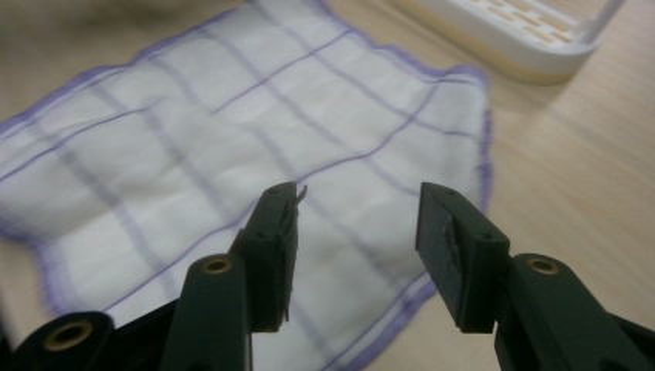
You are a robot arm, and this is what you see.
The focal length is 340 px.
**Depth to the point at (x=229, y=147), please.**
0.205 meters

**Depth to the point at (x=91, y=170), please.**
0.197 meters

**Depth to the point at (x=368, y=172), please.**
0.194 meters

